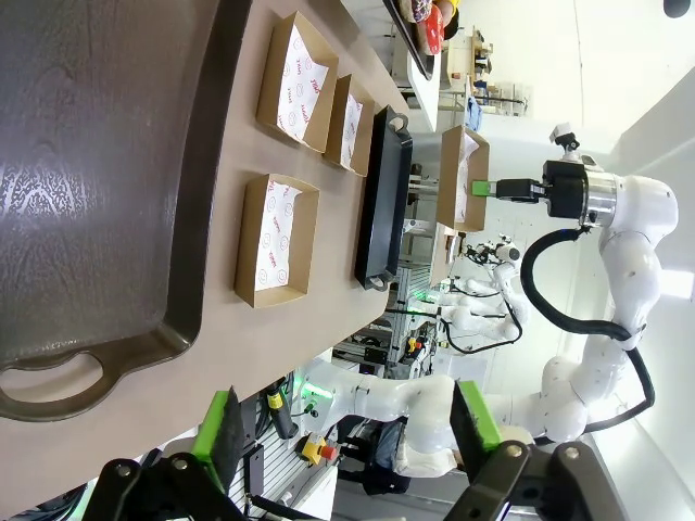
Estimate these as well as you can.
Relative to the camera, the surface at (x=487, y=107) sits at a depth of 424.9 cm.
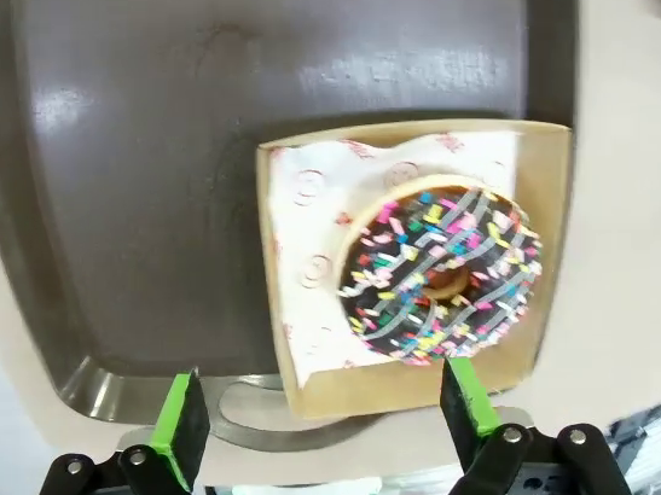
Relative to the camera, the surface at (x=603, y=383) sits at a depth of 28.6 cm.
